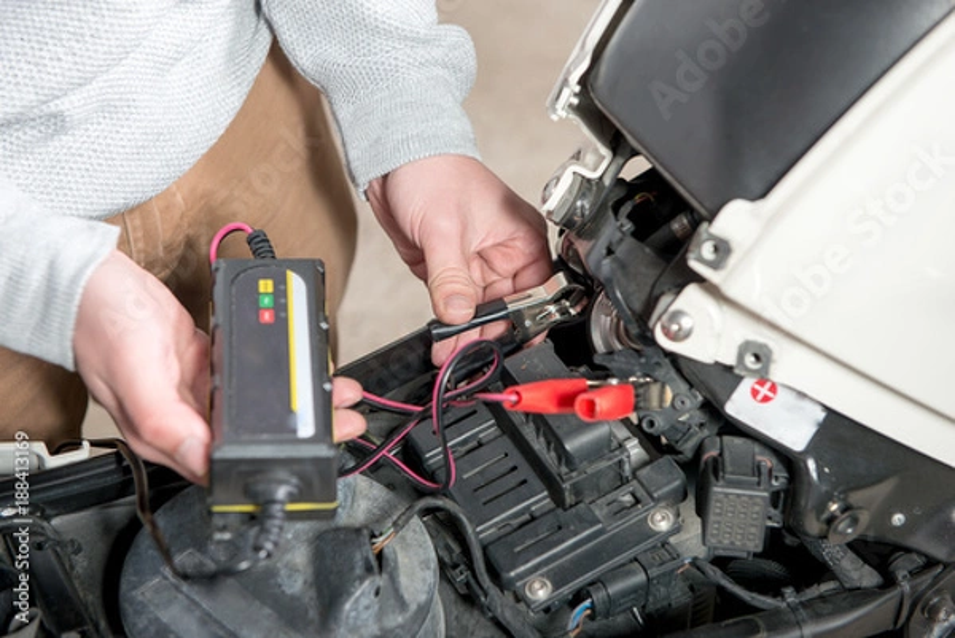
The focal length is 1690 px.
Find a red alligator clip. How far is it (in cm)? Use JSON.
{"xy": [572, 398], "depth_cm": 95.2}
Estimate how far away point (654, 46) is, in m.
0.902
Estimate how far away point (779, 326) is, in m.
0.871
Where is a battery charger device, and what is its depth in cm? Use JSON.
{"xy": [271, 390], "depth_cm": 89.2}
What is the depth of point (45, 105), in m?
0.988
